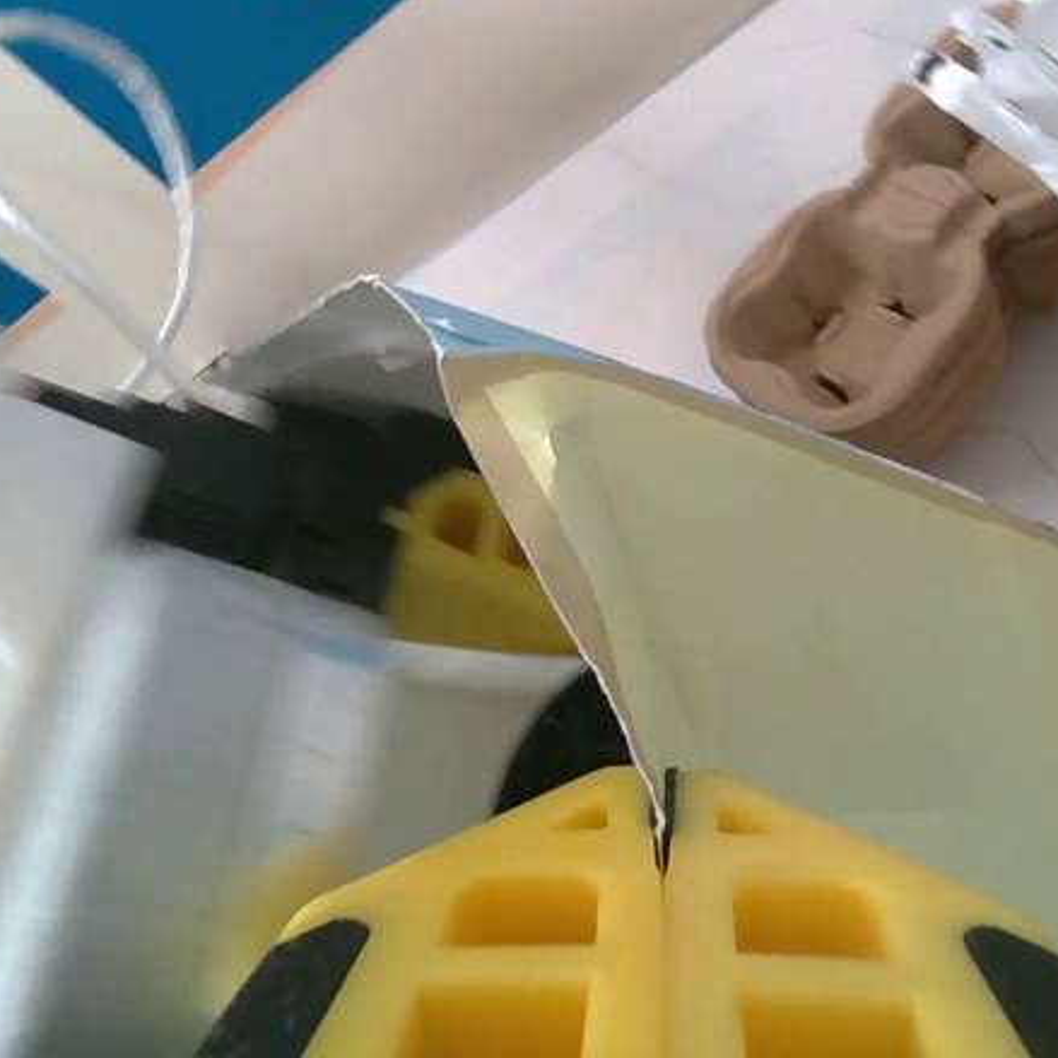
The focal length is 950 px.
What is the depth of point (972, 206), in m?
0.38
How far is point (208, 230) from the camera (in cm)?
71.8
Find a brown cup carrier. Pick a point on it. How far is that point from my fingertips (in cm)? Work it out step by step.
Where the fingertips would meet: at (664, 818), depth: about 9.4 cm
Brown cup carrier: at (861, 324), depth: about 42.3 cm
Forward = object depth - fingertip depth = 42.3 - 9.4 = 32.9 cm
Right of the fingertips: about 9.3 cm
Down from the fingertips: about -10.3 cm
Straight-line distance = sqrt(forward^2 + right^2 + down^2) = sqrt(32.9^2 + 9.3^2 + (-10.3)^2) = 35.7 cm
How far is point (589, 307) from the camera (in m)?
0.60
